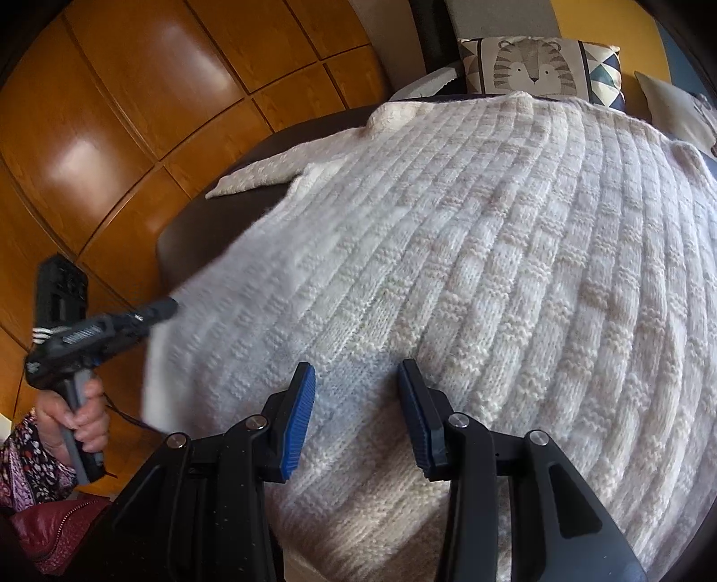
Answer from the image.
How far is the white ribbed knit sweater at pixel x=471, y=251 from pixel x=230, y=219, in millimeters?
The distance is about 368 mm.

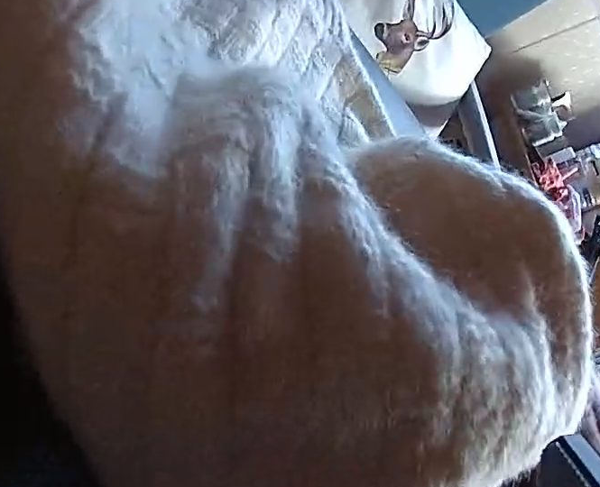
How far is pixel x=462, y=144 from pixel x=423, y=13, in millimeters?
The distance is about 303 mm.

